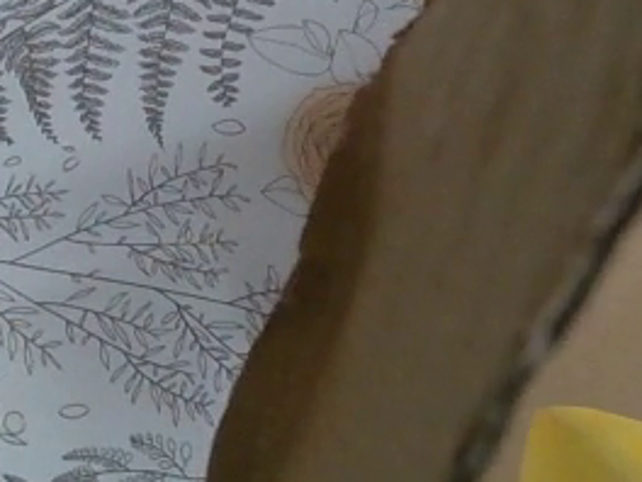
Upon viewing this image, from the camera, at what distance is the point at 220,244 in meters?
0.27

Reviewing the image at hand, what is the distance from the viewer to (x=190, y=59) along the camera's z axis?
27.1 cm

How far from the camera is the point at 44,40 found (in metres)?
0.27

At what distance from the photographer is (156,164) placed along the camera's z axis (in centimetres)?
26.8

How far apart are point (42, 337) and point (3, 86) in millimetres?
72

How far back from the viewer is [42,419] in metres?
0.26

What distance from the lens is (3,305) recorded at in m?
0.26

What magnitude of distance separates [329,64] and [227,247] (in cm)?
6.1

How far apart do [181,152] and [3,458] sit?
9.7 centimetres

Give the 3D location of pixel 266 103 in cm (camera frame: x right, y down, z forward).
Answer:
(-1.6, -4.0, 27.4)

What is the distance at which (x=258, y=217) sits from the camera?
272 millimetres

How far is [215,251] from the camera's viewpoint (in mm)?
269

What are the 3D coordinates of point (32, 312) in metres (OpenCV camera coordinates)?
(-0.080, 0.020, 0.260)

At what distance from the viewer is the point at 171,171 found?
0.27 m

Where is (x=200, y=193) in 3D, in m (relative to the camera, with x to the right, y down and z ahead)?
(-0.035, -0.014, 0.269)

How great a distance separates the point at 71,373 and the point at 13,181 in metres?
0.06
